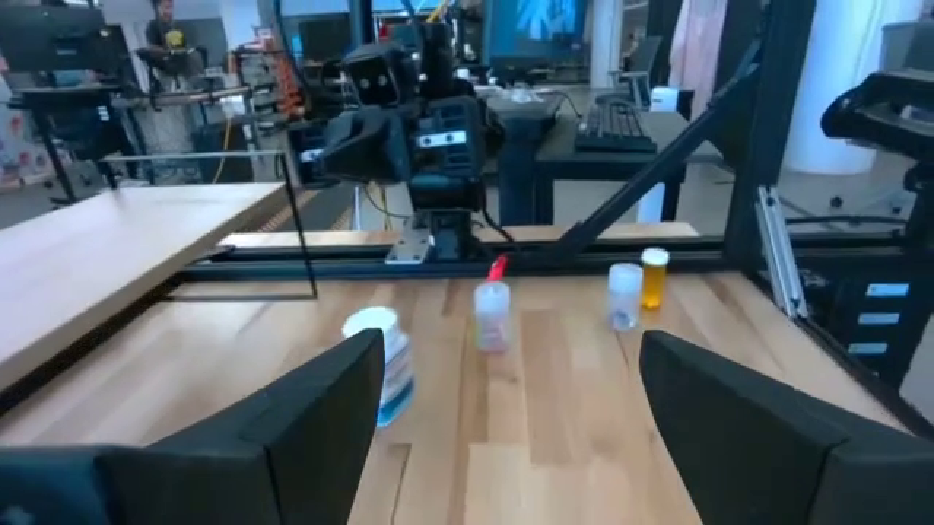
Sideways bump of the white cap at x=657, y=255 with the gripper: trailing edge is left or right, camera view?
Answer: left
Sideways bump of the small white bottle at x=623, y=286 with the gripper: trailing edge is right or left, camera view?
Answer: left
